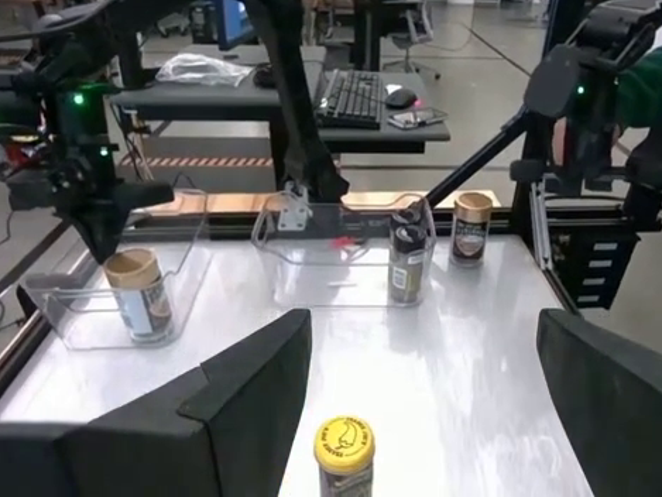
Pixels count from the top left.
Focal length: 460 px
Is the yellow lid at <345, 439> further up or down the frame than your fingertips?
down
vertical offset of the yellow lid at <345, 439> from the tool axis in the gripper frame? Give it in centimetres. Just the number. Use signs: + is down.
22
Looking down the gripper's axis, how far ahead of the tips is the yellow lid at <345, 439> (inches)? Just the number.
8
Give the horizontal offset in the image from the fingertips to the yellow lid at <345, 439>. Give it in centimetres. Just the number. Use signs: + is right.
-4
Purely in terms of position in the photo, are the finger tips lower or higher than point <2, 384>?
higher
